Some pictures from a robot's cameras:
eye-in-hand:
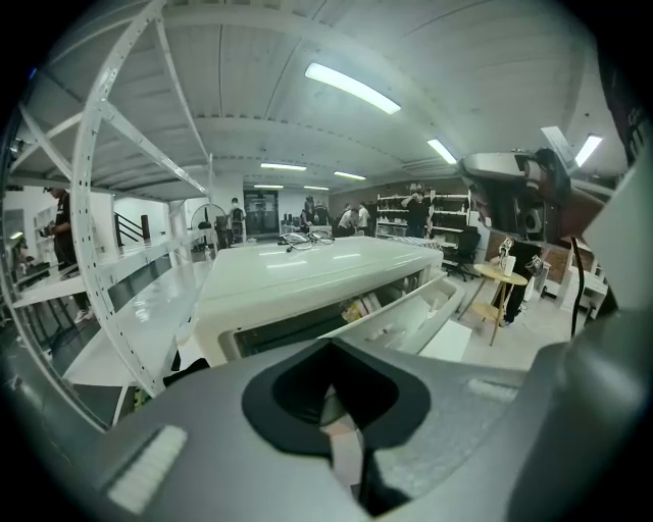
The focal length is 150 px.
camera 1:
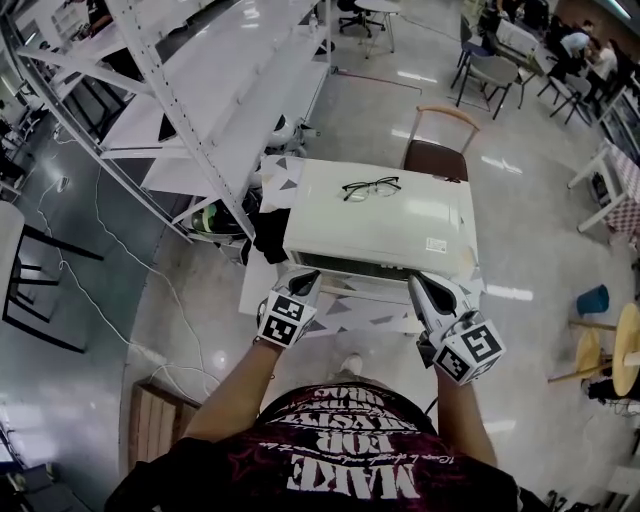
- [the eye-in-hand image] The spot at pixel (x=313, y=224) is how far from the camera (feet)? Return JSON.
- {"estimate_ft": 10.7}
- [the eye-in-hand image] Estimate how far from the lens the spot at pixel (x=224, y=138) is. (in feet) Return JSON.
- {"estimate_ft": 7.6}
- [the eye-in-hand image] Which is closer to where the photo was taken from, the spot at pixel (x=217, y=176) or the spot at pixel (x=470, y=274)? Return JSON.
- {"estimate": "spot at pixel (x=470, y=274)"}
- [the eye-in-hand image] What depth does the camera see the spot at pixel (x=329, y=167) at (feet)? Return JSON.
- {"estimate_ft": 15.1}
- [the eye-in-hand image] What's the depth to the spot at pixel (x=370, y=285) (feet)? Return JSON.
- {"estimate_ft": 0.6}
